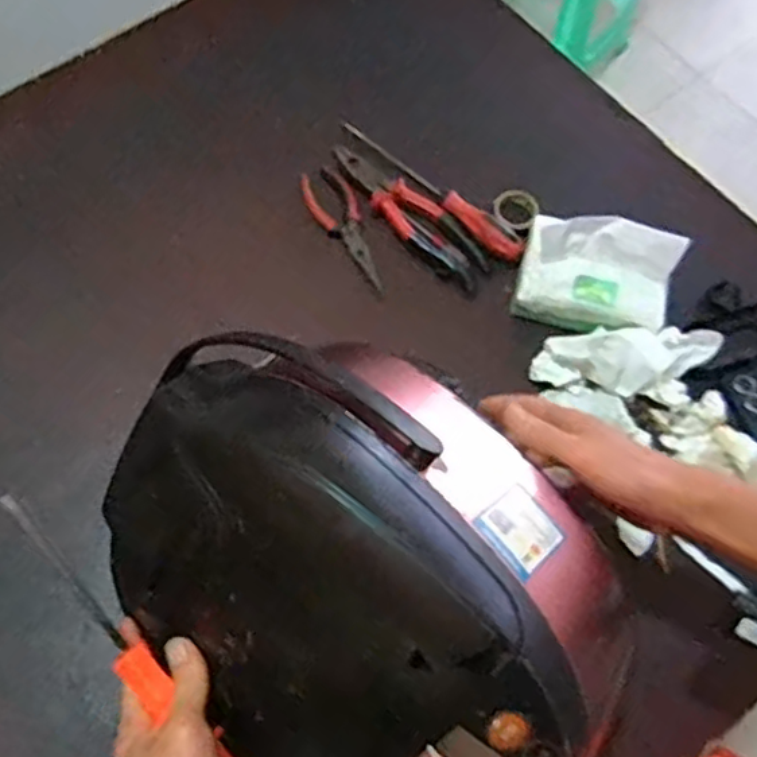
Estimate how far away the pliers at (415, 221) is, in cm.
83.1
